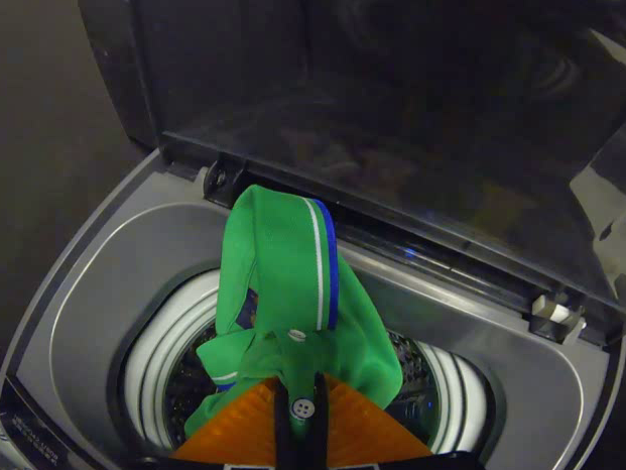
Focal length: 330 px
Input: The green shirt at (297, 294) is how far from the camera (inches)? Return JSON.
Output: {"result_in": 5.8}
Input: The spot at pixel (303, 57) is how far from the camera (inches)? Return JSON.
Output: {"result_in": 6.0}
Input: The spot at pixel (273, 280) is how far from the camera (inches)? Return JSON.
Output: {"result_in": 5.8}
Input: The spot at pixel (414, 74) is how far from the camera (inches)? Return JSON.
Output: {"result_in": 5.3}
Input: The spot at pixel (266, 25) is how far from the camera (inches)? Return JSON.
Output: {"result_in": 5.6}
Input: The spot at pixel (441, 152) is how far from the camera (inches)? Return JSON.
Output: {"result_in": 6.4}
